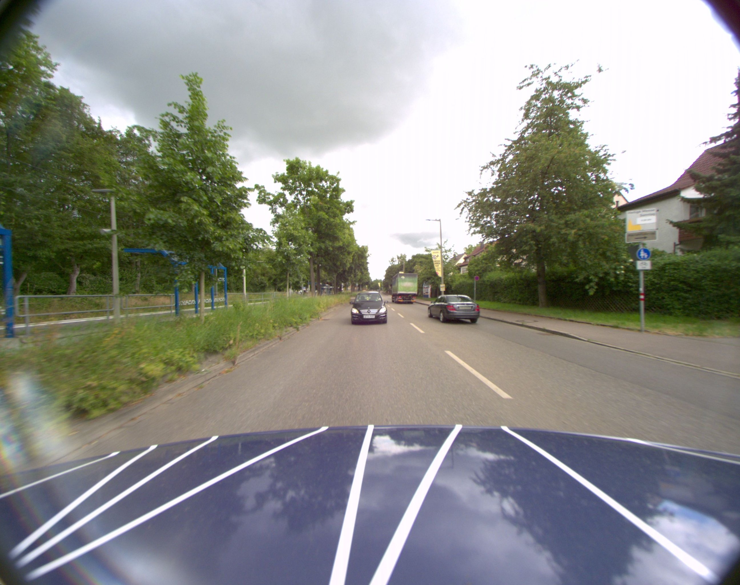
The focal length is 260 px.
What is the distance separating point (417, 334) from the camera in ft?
32.1

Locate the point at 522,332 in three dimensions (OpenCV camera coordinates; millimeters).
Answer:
(6258, 1538, 10786)

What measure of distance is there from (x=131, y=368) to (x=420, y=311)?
60.6 feet

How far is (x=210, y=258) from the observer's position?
727 cm

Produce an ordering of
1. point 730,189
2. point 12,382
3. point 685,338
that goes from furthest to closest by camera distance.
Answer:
point 730,189 → point 685,338 → point 12,382

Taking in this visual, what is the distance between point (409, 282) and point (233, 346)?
27.7 meters

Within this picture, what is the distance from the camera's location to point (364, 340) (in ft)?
29.6

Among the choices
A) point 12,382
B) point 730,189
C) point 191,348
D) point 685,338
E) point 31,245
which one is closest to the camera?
point 12,382

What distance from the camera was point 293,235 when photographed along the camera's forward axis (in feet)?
51.1

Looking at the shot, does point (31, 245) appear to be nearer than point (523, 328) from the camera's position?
No

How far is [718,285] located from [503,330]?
7576mm

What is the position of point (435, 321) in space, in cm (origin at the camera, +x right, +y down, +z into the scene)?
(356, 143, 1439)

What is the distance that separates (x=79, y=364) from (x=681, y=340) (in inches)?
561

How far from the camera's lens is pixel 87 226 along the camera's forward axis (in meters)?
18.2

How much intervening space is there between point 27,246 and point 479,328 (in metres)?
24.9

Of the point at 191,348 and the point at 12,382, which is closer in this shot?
the point at 12,382

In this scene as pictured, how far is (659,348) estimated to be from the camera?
23.6 feet

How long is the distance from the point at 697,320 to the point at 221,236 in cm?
1740

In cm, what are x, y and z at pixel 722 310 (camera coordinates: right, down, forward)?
(1310, 56, 970)

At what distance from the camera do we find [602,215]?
12.9 m

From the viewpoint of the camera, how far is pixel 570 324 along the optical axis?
1185 cm

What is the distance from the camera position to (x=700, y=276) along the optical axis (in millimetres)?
9917

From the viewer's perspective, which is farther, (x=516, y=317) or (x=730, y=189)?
(x=516, y=317)
